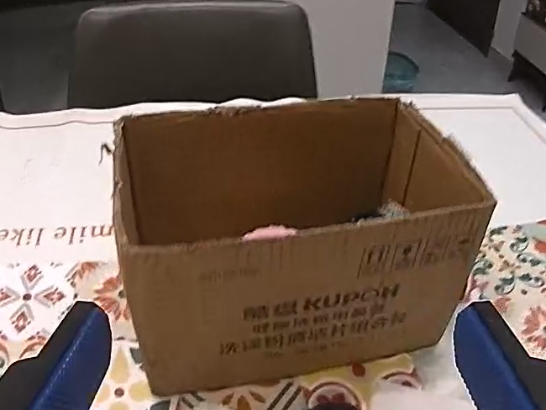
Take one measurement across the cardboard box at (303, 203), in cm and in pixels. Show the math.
Real size ≈ 20.1 cm
Edges: (294, 104), (319, 368)
Size in pixels = √((319 - 294)² + (368 - 104)²) = 265 px
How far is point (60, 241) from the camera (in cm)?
46.9
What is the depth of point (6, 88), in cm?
223.6
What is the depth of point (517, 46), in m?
2.524
